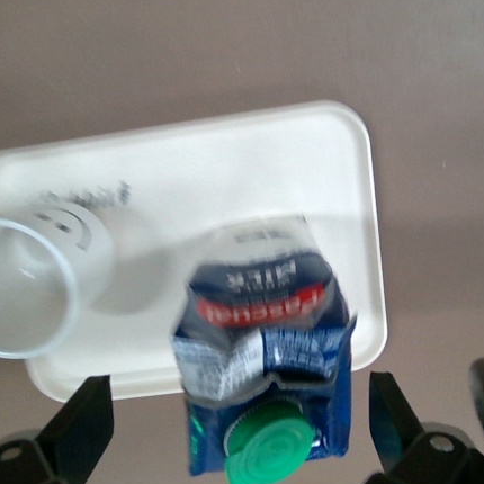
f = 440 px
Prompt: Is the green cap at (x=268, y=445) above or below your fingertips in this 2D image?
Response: Below

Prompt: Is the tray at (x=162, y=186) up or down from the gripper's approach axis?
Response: up

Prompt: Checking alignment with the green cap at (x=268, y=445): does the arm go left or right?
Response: right

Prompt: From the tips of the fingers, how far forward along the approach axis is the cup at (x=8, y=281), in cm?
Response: 15.0

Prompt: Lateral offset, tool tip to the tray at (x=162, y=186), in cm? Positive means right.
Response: -7.0

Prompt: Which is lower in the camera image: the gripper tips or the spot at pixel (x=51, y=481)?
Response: The spot at pixel (x=51, y=481)

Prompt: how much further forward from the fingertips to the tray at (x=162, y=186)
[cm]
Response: 18.1

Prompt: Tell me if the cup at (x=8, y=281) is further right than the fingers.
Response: No

